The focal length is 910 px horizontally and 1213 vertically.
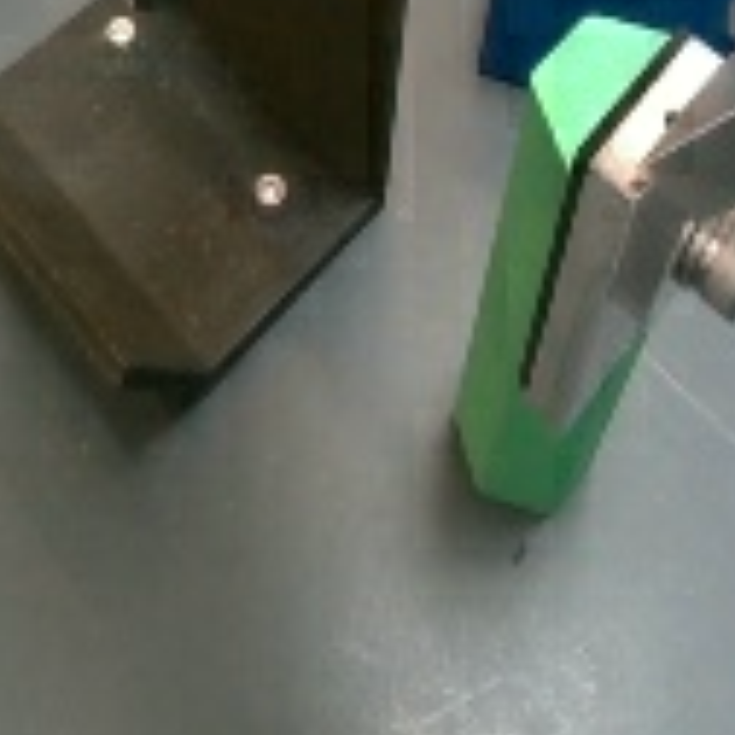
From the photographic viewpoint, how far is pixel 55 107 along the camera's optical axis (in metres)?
0.294

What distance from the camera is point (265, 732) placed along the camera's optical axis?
22.6cm

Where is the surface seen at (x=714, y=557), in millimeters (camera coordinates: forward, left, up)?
(256, -94, -38)

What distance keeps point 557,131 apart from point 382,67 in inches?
3.59

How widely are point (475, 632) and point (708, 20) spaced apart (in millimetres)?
162

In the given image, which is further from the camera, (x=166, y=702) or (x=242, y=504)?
(x=242, y=504)

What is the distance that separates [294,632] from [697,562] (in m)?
0.110

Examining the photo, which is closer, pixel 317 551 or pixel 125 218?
pixel 317 551

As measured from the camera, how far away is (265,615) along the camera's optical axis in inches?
9.35

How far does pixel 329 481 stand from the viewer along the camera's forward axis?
0.836 ft

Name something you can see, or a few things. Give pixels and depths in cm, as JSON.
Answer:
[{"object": "fixture", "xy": [160, 154], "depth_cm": 28.9}]

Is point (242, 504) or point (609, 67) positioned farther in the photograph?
point (242, 504)

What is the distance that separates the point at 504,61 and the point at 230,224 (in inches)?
4.28

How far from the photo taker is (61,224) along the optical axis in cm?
25.9

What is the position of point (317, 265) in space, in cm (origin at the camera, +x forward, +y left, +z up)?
(27.8, 1.5, 2.4)

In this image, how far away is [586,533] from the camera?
0.255 metres

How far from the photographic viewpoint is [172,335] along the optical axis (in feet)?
0.843

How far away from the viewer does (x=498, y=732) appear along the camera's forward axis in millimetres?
231
